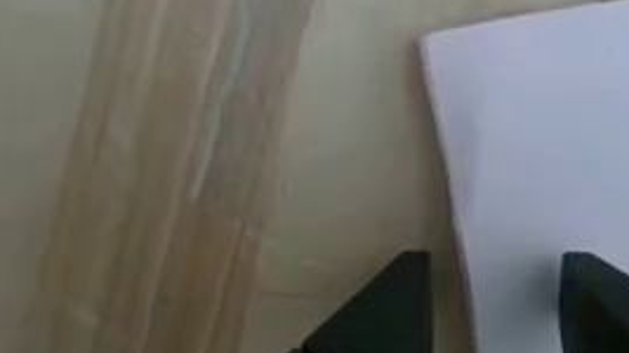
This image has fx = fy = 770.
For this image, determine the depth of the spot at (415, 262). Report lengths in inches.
3.9 in

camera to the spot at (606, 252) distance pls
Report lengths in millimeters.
106 mm

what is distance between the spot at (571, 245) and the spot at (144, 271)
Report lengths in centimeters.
5.7 cm

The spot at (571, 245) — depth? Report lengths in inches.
4.1 in

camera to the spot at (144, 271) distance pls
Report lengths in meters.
0.094 m

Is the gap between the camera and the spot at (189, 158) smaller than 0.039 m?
no

